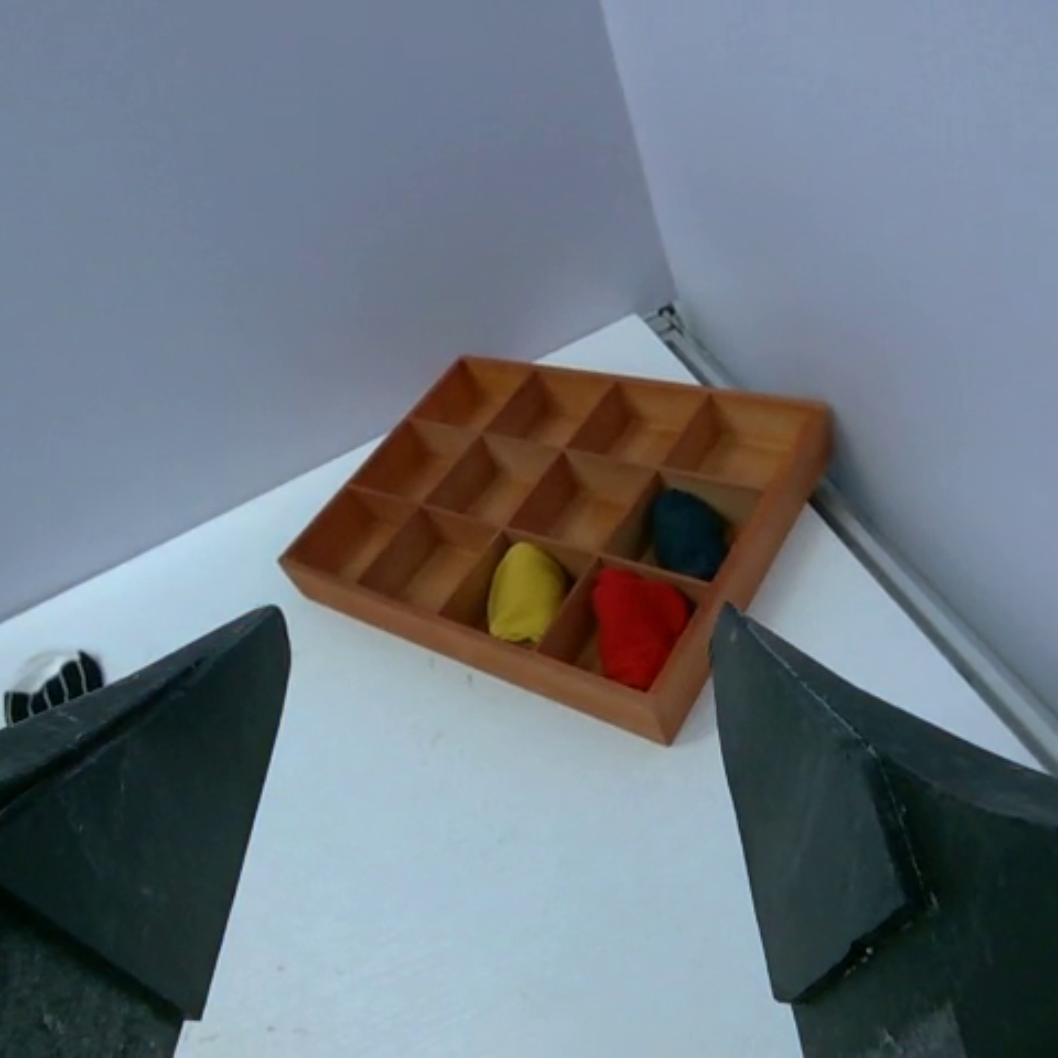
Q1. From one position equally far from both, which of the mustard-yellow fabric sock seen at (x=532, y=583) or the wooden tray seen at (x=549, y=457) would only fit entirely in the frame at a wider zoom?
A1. The wooden tray

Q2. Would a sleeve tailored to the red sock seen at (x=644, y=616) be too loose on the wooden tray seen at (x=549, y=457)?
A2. No

